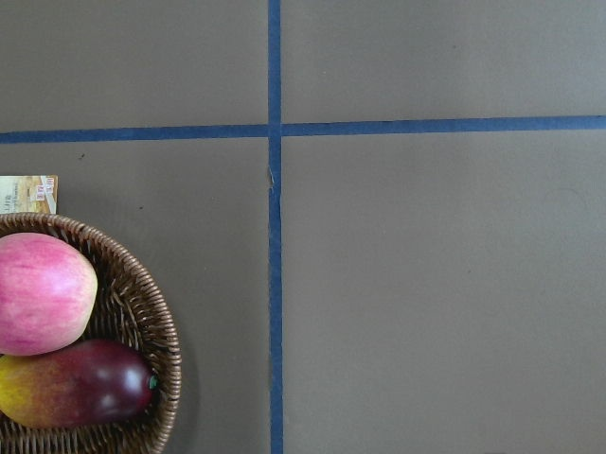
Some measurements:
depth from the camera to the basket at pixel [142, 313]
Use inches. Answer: 12.9 in
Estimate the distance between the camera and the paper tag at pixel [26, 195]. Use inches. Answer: 14.0 in
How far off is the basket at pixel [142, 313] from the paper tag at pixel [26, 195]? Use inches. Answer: 5.6 in
